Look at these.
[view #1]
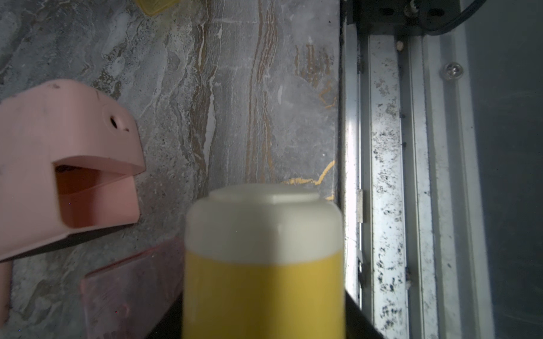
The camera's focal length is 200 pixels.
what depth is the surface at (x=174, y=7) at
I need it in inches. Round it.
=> 6 inches
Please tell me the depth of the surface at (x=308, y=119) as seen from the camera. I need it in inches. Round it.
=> 6 inches
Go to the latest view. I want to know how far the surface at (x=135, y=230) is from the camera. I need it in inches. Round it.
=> 5 inches
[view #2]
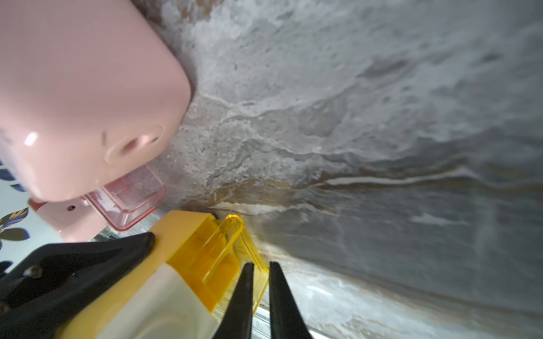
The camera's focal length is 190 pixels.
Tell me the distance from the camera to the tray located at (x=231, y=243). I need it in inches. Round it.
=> 4 inches
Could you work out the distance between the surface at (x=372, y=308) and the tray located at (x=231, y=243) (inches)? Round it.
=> 3 inches
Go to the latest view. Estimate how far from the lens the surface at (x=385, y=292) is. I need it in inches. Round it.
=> 3 inches
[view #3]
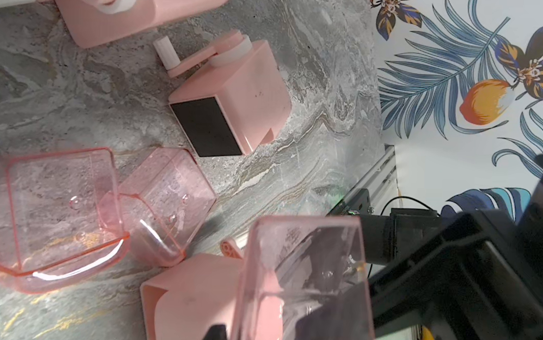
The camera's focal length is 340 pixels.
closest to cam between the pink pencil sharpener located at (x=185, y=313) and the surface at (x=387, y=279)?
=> the surface at (x=387, y=279)
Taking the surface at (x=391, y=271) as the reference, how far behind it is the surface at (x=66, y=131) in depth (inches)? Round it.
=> 2 inches
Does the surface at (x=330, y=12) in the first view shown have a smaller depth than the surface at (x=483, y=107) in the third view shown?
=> yes
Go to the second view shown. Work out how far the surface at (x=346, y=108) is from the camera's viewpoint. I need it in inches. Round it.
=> 2 inches
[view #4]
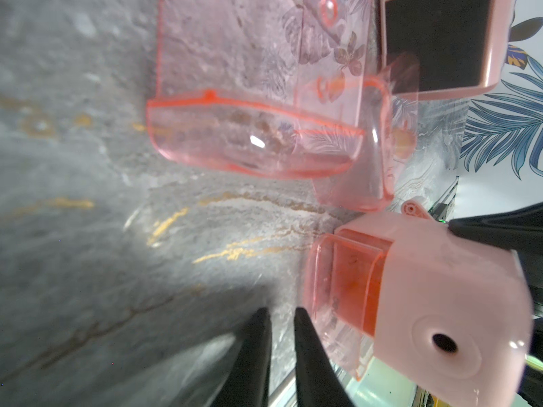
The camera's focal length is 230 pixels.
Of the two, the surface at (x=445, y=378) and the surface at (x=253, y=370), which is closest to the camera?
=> the surface at (x=253, y=370)
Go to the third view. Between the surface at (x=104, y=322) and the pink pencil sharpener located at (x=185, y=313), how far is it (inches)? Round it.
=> 2 inches
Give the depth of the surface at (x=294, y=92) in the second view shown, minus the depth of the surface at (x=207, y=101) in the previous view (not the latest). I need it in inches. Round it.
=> -6 inches
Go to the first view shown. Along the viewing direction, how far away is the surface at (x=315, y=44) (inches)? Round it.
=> 6 inches
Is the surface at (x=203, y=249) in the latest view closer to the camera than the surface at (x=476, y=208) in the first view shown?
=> yes
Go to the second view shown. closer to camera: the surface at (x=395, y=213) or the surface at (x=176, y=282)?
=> the surface at (x=395, y=213)
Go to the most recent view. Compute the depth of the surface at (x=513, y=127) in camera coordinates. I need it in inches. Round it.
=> 18 inches
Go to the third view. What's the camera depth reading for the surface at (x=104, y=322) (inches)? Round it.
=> 8 inches
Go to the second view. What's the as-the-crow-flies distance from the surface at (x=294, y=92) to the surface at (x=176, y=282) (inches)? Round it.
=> 4 inches
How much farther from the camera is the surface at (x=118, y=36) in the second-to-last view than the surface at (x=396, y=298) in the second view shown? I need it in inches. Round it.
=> 4 inches
